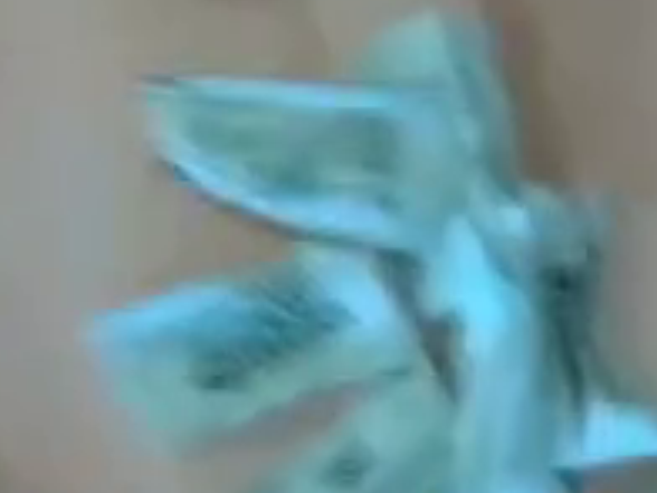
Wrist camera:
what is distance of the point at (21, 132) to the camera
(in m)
roughly 0.217 metres
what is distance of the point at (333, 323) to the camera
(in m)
roughly 0.224 metres
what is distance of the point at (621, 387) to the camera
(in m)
roughly 0.243 metres
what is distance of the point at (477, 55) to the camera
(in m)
roughly 0.254 metres
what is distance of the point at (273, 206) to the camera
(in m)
roughly 0.228 metres
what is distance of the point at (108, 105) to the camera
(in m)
roughly 0.224 metres
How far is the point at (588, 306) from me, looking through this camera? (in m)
roughly 0.246 metres
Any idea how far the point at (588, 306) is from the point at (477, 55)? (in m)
roughly 0.060 metres
